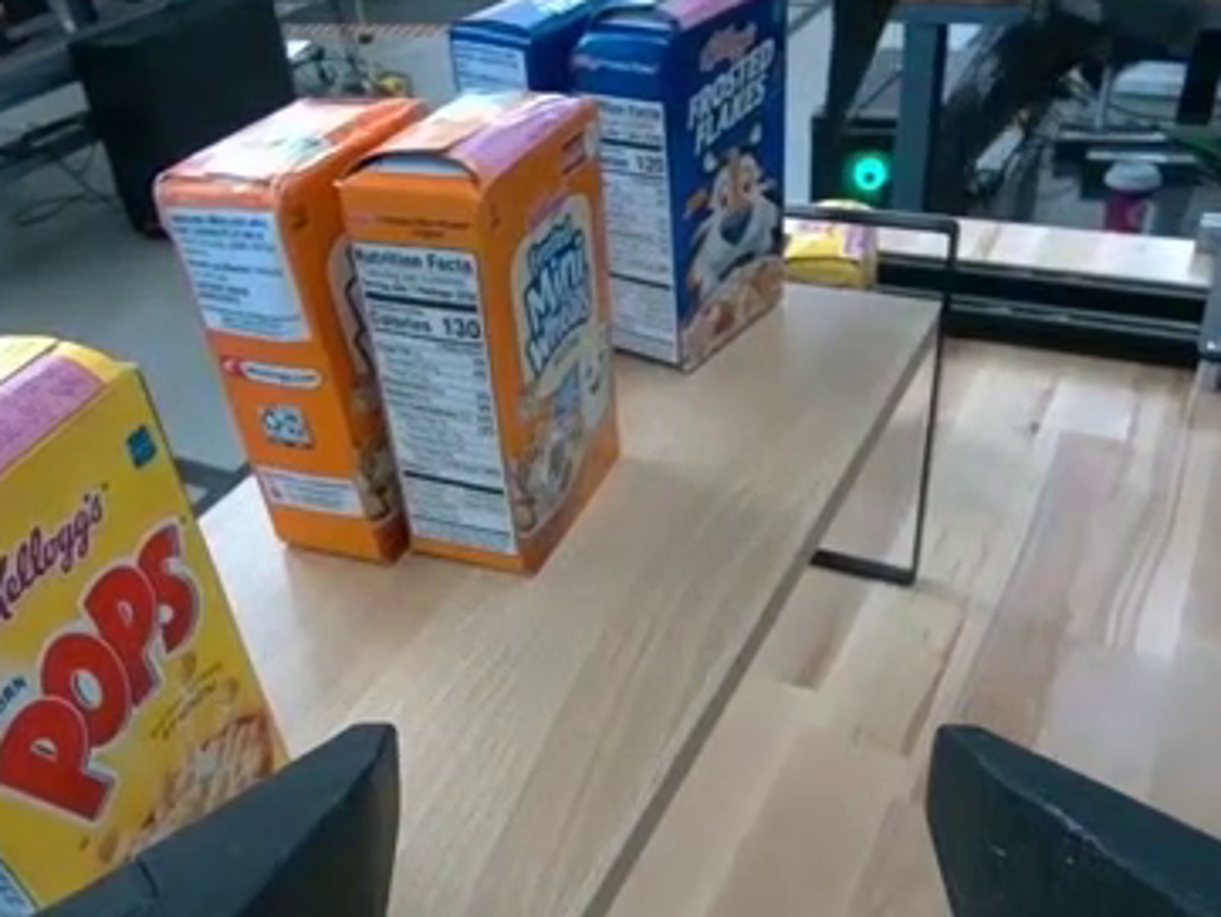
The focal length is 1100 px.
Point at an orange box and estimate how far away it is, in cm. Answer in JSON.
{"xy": [245, 194], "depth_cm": 27.4}
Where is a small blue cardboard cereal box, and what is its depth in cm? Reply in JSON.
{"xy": [681, 49], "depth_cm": 33.8}
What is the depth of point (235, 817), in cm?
8.2
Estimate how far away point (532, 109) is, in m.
0.29
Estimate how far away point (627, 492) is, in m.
0.36
